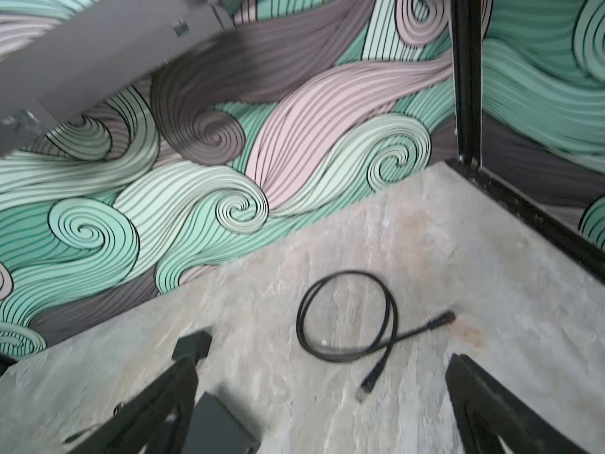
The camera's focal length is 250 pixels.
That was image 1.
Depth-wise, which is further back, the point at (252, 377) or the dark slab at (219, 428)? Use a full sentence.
Of the two, the point at (252, 377) and the dark slab at (219, 428), the farther is the point at (252, 377).
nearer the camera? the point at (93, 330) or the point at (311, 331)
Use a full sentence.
Of the point at (93, 330) and the point at (311, 331), the shallower in depth is the point at (311, 331).
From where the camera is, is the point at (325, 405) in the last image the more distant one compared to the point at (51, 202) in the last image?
nope
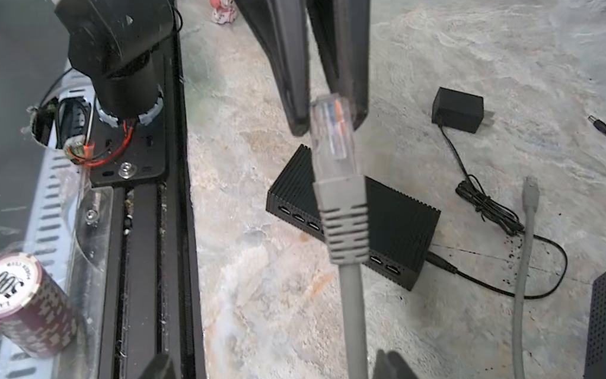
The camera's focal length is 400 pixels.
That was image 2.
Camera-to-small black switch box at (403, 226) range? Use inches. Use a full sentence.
Along the camera's viewing axis, the small black switch box at (403, 226) is 13.8 inches out.
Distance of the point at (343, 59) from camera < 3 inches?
nope
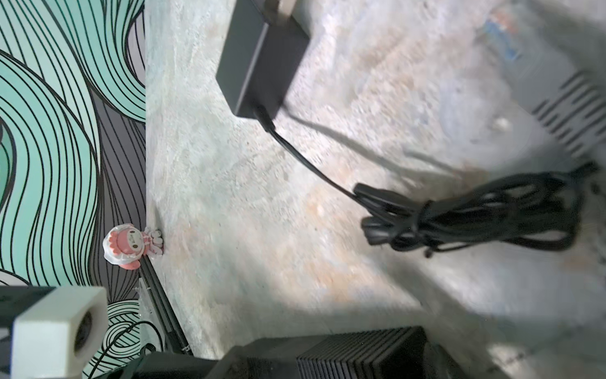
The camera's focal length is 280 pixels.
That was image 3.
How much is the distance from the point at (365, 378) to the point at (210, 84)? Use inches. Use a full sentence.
distance from the point at (365, 378) to the point at (210, 84) is roughly 9.0 inches
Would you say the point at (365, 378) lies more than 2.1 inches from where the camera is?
yep
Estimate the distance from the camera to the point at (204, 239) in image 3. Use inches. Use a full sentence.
The z-distance from the camera to the point at (204, 239) in image 3 is 10.8 inches.
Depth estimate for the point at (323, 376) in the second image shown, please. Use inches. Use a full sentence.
From where the picture was taken, the point at (323, 376) in the second image shown is about 12.0 inches away.
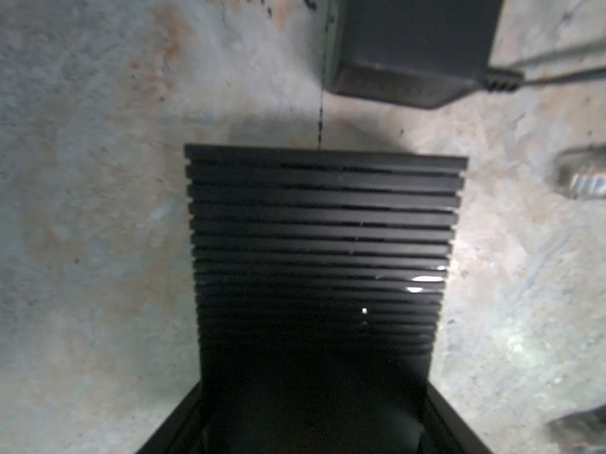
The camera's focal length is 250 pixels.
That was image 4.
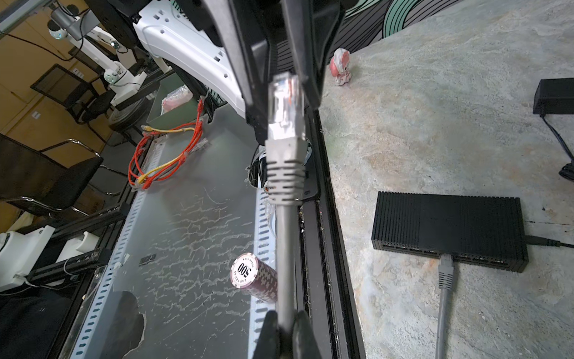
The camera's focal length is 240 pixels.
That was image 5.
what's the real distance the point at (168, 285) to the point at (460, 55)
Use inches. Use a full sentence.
As the crow flies, the point at (168, 285) to the point at (460, 55) is 25.0 inches.
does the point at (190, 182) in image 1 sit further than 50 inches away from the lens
nope
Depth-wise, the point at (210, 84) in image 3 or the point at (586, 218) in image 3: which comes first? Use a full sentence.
Comparing the point at (210, 84) in image 3 and the point at (586, 218) in image 3, the smaller distance from the camera belongs to the point at (586, 218) in image 3.
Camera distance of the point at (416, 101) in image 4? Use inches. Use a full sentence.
Along the camera's viewing axis, the point at (416, 101) in image 4 is 3.0 inches out.
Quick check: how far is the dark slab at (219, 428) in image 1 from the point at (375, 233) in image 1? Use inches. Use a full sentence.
The direct distance between the dark slab at (219, 428) in image 1 and the point at (375, 233) in image 1 works out to 13.3 inches.
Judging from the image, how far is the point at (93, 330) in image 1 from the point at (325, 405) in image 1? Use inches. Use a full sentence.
The 3D distance between the point at (93, 330) in image 1 and the point at (325, 405) in image 1 comes to 24.1 inches.
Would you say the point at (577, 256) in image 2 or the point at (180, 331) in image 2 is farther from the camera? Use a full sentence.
Of the two, the point at (577, 256) in image 2 and the point at (180, 331) in image 2, the farther is the point at (577, 256) in image 2.
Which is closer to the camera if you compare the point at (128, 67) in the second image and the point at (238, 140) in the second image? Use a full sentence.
Out of the point at (128, 67) in the second image and the point at (238, 140) in the second image, closest to the camera is the point at (128, 67) in the second image.
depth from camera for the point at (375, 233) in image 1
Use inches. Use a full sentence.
The point at (375, 233) in image 1 is at a depth of 17.6 inches.
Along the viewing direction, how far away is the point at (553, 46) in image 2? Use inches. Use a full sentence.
Relative to the camera, the point at (553, 46) in image 2 sits at a depth of 22.9 inches.
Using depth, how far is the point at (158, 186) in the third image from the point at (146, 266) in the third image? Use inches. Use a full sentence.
The segment joining the point at (158, 186) in the third image and the point at (146, 266) in the third image has a length of 7.2 inches.
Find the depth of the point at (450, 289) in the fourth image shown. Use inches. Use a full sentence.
In camera coordinates, the point at (450, 289) in the fourth image shown has a depth of 3.7 inches.
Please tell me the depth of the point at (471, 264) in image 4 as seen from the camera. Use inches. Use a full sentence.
The estimated depth of the point at (471, 264) in image 4 from the camera is 3.6 inches.
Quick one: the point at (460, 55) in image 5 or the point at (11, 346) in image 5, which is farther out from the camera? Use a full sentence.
For the point at (11, 346) in image 5 versus the point at (460, 55) in image 5, the deeper object is the point at (11, 346) in image 5.
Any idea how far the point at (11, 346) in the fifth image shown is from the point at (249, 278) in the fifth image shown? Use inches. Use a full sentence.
The straight-line distance between the point at (11, 346) in the fifth image shown and the point at (249, 278) in the fifth image shown is 30.3 inches.
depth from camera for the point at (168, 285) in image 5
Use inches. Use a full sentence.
The point at (168, 285) in image 5 lies at roughly 16.4 inches from the camera.
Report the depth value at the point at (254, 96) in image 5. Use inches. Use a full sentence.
In camera coordinates, the point at (254, 96) in image 5 has a depth of 3.2 inches.
